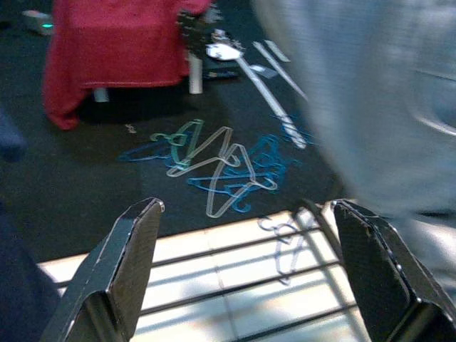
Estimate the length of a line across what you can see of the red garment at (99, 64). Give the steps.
Actual size ~ 53.9 cm
Edges: (46, 64), (187, 64)
Apparent size = 187 - 46 = 141 px
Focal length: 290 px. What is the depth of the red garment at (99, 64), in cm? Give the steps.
Distance from the camera = focal length * actual size / apparent size = 290 * 53.9 / 141 = 110.9 cm
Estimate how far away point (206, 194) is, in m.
1.021
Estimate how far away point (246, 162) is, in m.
1.148
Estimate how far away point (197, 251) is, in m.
0.864
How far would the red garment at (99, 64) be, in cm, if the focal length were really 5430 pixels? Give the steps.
Distance from the camera = focal length * actual size / apparent size = 5430 * 53.9 / 141 = 2075.7 cm
